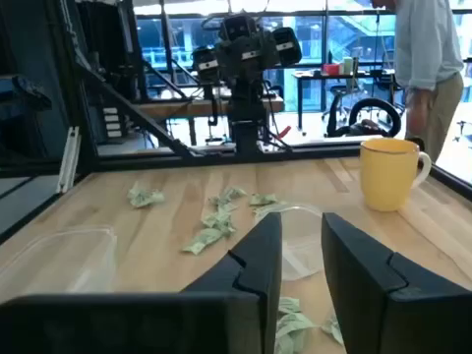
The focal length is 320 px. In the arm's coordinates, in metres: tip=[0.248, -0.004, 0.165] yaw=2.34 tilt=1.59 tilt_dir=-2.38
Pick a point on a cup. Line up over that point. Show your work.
Cup: at (391, 156)
Where the gripper would land: below the image
Error right in the image ≈ 0.150 m
Error up in the image ≈ 0.346 m
Image right, in the arm's axes = (cos(yaw), sin(yaw)) = (cos(2.34), sin(2.34)) = (-0.696, 0.718)
Image up, in the arm's axes = (-sin(yaw), cos(yaw)) = (-0.718, -0.696)
Move = error right × image right + error up × image up = 0.150 × (-0.696, 0.718) + 0.346 × (-0.718, -0.696) = (-0.353, -0.133) m
Goal = tip + move = (0.248, -0.004) + (-0.353, -0.133) = (-0.105, -0.137) m
Distance to move = √((-0.353)² + (-0.133)²) = 0.377 m
Already lined up (within 0.02 m)? 0.377 ≥ 0.02, so no
